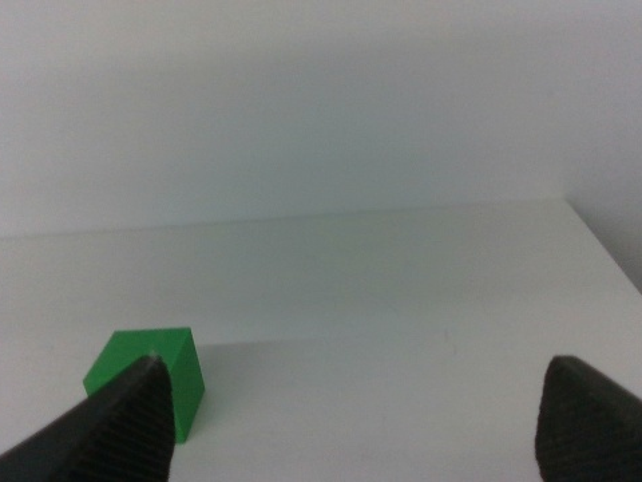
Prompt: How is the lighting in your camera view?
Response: The lighting is dim and soft, with only faint shadows.

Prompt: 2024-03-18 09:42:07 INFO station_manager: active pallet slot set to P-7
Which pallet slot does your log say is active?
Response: The active pallet slot is P-7.

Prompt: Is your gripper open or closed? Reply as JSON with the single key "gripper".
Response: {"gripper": "open"}

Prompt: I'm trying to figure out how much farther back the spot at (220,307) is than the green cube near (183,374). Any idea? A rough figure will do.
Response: Looks like 13 cm.

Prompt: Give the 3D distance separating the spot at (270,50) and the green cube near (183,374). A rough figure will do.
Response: roughly 33 cm

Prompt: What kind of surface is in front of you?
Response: A plain, pale, flat surface

